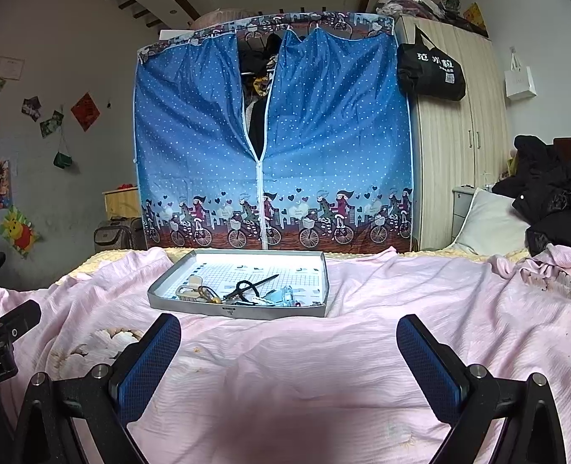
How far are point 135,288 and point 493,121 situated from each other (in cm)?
183.8

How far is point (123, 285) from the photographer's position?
0.473 metres

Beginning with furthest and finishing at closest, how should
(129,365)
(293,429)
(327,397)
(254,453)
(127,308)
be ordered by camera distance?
(127,308) → (327,397) → (293,429) → (254,453) → (129,365)

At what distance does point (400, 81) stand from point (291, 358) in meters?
1.313

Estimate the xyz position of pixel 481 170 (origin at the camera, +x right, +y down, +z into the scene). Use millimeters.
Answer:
(1121, -367, 1134)

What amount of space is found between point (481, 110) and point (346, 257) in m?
1.298

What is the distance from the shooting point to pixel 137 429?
0.541 feet

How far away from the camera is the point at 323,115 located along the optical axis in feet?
3.813

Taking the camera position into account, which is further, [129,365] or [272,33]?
[272,33]

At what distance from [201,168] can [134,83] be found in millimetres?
813

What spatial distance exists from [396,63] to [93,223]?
286.2cm

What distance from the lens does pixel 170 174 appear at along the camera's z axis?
1.290m

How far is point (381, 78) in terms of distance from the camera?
108.3cm

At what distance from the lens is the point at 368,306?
0.428 meters

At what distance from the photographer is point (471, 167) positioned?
114.3 centimetres

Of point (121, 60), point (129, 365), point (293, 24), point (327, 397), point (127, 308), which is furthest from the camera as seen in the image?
point (121, 60)

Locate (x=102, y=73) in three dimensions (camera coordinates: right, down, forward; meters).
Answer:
(-2.054, -1.810, 1.926)

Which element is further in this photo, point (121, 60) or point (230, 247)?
point (121, 60)

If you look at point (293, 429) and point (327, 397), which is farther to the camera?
point (327, 397)

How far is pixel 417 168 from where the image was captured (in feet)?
3.972

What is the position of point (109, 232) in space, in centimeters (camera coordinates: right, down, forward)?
(-110.5, -0.8, 134.7)

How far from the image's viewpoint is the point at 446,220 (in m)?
1.237

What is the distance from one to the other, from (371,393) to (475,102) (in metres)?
1.591
